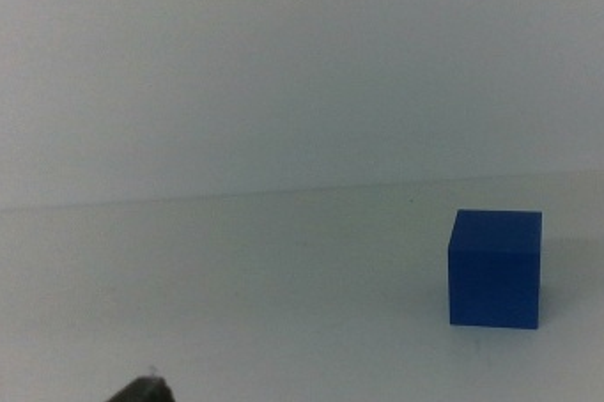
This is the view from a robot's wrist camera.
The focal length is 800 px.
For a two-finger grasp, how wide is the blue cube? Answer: about 0.049 m
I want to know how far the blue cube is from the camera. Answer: about 0.448 m
